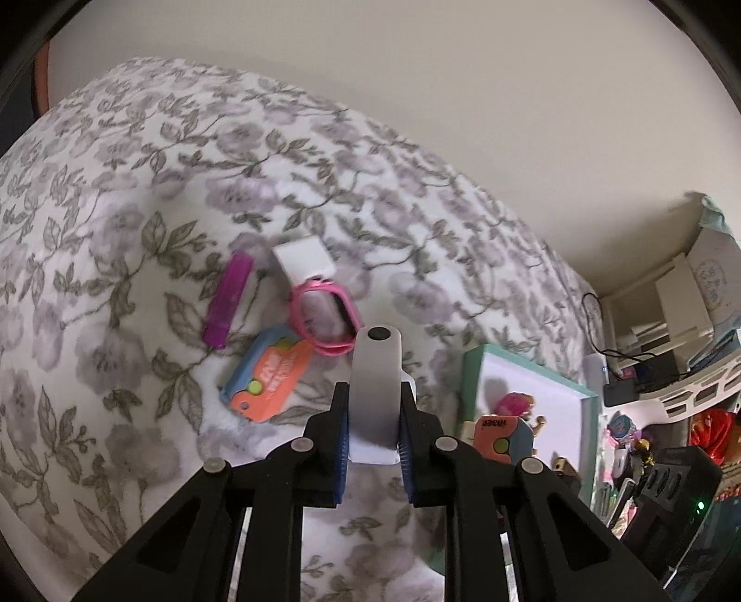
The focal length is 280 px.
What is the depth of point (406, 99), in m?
0.356
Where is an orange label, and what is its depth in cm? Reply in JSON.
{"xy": [276, 375], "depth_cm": 18.2}
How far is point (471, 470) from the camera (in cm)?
6.6
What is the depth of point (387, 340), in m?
0.118
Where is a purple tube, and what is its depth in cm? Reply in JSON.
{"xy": [222, 308], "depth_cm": 19.2}
